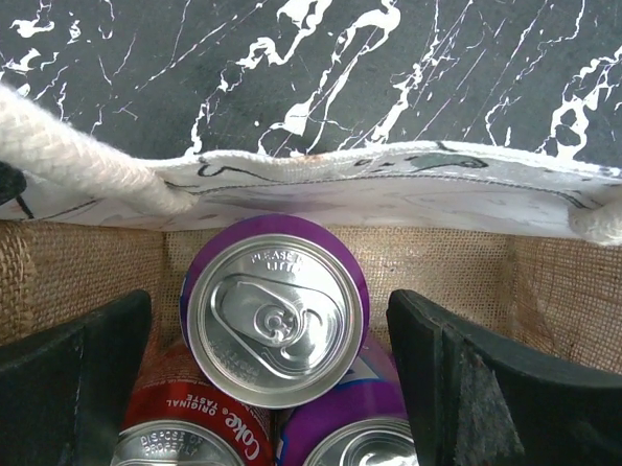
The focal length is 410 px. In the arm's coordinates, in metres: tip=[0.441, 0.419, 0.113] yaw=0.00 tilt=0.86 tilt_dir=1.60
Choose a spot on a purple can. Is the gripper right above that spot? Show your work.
Purple can: pixel (276, 323)
Going straight down, the gripper lands at: (270, 296)
Error right in the picture ~ 0.003 m
Error up in the picture ~ -0.005 m
Picture right, in the arm's axes = (cos(yaw), sin(yaw)) = (cos(0.00), sin(0.00)) = (1.000, 0.000)
Picture up, in the arm's axes = (-sin(yaw), cos(yaw)) = (0.000, 1.000)
Move = error right * picture right + error up * picture up = 0.003 * (1.000, 0.000) + (-0.005) * (0.000, 1.000) = (0.003, -0.005) m
Target = tip + move = (0.441, 0.419) + (0.003, -0.005) = (0.444, 0.414) m
Distance to move = sqrt(0.003**2 + (-0.005)**2) = 0.006 m
Lined up (within 0.02 m)? 0.006 < 0.02, so yes
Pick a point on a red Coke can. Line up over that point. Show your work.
Red Coke can: pixel (189, 456)
Going straight down, the gripper lands at: (270, 296)
Error right in the picture ~ -0.023 m
Error up in the picture ~ -0.047 m
Picture right, in the arm's axes = (cos(yaw), sin(yaw)) = (cos(0.00), sin(0.00)) = (1.000, 0.000)
Picture up, in the arm's axes = (-sin(yaw), cos(yaw)) = (0.000, 1.000)
Move = error right * picture right + error up * picture up = -0.023 * (1.000, 0.000) + (-0.047) * (0.000, 1.000) = (-0.023, -0.047) m
Target = tip + move = (0.441, 0.419) + (-0.023, -0.047) = (0.418, 0.372) m
Distance to move = sqrt((-0.023)**2 + (-0.047)**2) = 0.052 m
Lined up to begin with (within 0.02 m)? 0.052 >= 0.02, so no
